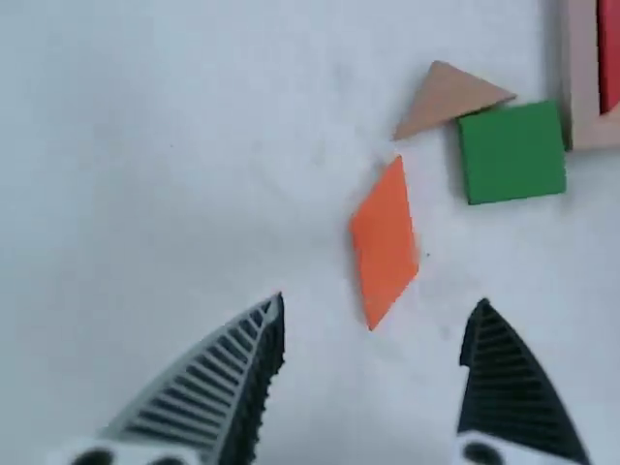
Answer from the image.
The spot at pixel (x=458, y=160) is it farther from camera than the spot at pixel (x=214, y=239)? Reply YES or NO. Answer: NO
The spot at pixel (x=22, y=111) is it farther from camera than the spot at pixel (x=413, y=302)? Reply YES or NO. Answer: YES
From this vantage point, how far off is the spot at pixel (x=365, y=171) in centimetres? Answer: 18.5 cm
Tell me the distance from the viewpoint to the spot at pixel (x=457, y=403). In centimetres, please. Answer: 18.7 cm
